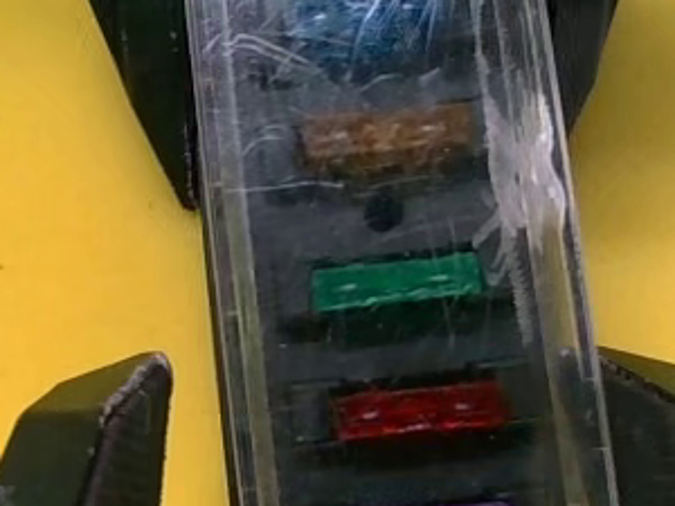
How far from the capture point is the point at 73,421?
83mm

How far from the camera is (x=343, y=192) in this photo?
10.2cm

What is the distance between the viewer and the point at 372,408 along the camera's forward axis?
98 millimetres

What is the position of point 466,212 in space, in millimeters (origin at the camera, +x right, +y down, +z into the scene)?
(15, -4, 102)

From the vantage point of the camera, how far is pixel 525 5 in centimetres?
10.6

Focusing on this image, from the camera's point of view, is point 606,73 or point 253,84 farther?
point 606,73

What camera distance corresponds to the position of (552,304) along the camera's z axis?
9.8 centimetres

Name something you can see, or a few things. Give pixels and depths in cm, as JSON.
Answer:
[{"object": "small fuses", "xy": [399, 279], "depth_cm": 10.0}]

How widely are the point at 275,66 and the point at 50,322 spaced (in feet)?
0.183

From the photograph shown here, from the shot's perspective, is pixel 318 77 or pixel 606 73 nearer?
pixel 318 77

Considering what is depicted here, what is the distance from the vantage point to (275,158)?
10.4 cm

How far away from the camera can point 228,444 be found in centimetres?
10.2

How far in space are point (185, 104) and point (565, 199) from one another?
52mm

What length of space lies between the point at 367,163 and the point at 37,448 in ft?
0.160

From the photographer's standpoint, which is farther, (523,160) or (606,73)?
(606,73)

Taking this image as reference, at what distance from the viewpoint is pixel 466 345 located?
0.099 meters

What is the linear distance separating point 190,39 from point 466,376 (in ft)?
0.173

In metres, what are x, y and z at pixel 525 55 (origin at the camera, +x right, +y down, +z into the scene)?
(0.022, -0.023, 0.105)
